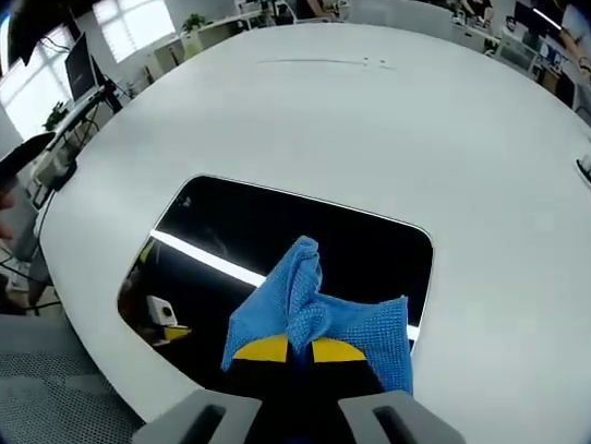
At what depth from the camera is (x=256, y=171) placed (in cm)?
21.3

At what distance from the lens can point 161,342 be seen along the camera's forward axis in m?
0.131

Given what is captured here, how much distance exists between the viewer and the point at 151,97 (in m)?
0.477

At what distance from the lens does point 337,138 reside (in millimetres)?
225

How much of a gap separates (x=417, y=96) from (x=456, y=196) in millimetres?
198

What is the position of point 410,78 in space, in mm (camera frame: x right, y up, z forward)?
(207, 259, 312)

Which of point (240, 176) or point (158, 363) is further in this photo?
point (240, 176)

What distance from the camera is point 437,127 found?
0.224 meters

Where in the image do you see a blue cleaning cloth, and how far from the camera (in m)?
[318, 318], 0.096 m

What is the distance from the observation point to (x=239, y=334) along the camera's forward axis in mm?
114

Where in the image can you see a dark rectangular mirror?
(286, 241)

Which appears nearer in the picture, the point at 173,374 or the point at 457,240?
the point at 173,374

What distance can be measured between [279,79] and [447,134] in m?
0.285

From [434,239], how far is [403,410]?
0.438 feet

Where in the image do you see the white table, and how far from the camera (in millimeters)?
(362, 121), 239 millimeters

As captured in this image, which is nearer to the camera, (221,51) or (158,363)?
(158,363)

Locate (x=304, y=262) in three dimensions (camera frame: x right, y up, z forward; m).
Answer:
(0.005, -0.020, 0.110)

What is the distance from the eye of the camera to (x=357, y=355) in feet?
0.260

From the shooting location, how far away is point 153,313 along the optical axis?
0.144 metres

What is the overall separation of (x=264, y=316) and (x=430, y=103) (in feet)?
1.115
